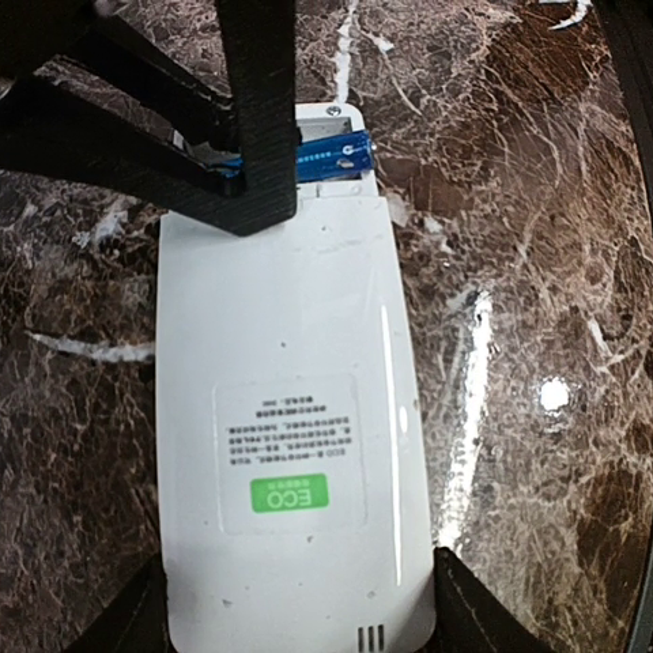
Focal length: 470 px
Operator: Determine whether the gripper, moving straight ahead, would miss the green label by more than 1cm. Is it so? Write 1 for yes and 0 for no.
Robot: 1
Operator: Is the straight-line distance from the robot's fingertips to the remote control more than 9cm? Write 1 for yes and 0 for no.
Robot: 0
